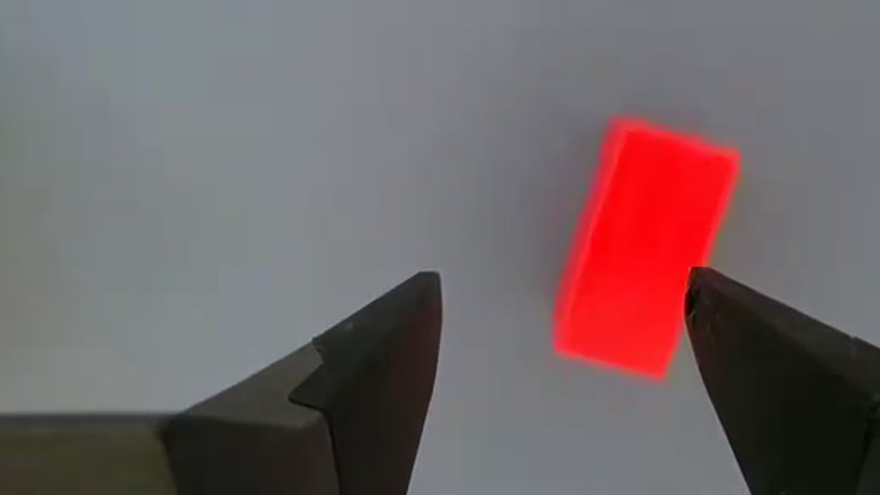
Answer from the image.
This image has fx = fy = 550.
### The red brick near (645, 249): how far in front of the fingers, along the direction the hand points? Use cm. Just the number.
2.8

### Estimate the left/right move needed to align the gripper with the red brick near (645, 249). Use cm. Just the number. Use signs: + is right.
2.2

